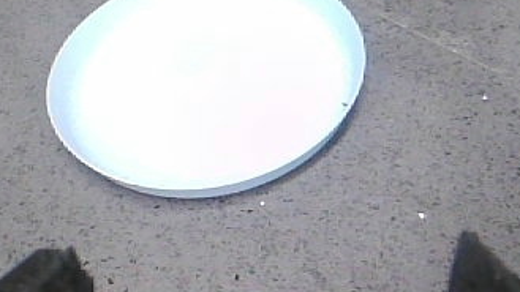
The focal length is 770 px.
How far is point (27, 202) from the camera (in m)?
0.41
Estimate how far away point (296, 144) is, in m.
0.41
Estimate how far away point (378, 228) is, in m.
0.38
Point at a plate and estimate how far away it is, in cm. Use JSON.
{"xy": [211, 78], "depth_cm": 46.0}
